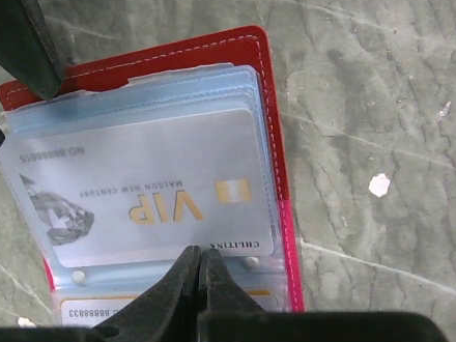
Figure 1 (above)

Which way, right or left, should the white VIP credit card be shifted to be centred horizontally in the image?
right
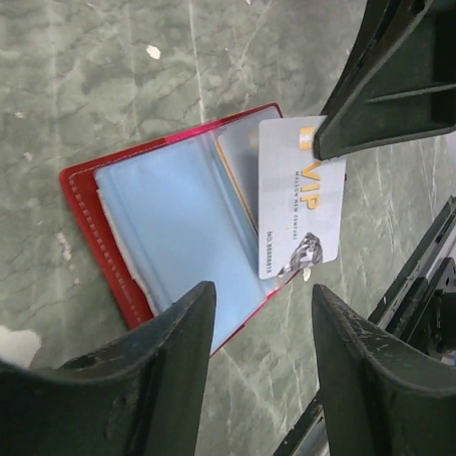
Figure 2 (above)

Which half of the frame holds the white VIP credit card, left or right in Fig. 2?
right
